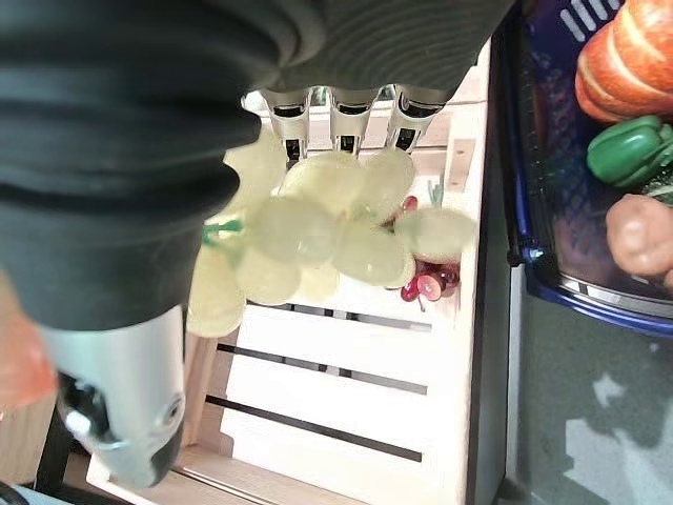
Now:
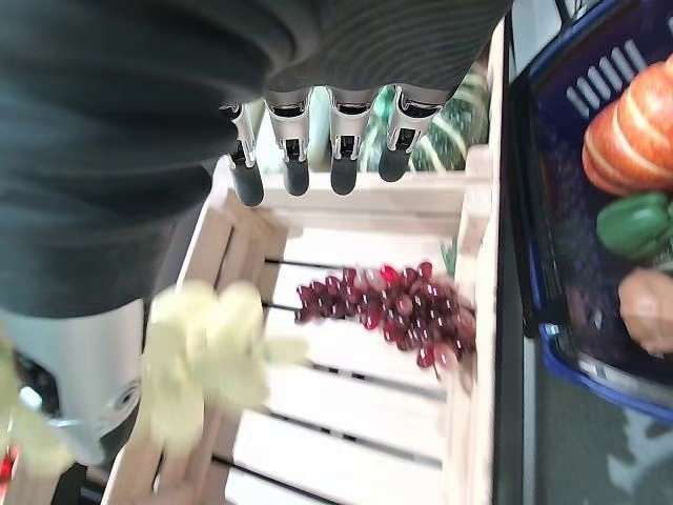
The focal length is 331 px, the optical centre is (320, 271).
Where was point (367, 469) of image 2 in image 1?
[358, 400]
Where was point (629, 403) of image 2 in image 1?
[610, 317]
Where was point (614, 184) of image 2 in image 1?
[607, 110]
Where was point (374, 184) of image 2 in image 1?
hidden
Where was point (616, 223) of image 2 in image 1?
[607, 149]
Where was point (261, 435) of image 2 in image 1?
[255, 375]
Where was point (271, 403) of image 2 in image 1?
[264, 345]
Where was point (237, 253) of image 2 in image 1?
hidden
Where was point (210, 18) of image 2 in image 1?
on the gripper
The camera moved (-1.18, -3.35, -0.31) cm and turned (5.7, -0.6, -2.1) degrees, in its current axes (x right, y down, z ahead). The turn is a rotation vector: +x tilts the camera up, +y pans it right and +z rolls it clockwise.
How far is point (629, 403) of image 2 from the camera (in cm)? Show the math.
Same point in image 1: (610, 317)
Lens distortion: small
Corrected for the turn = (610, 317) rotated by (-5.7, 0.6, 2.1) degrees = (620, 363)
Parallax in y = 363 − 403 = -40 px
Pixels from centre = 363 − 271 = 92 px
Depth = (focal length × move down − pixels from centre × move ahead) / parallax = (331 × (-3.35) − 92 × (-0.31)) / (-40) = (-1108.85 − (-28.52)) / (-40) = -1080.33 / (-40) = 27.0 cm
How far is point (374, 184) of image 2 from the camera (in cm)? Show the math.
Same point in image 1: hidden, so can't triangulate
Estimated depth ≈ 38.4 cm
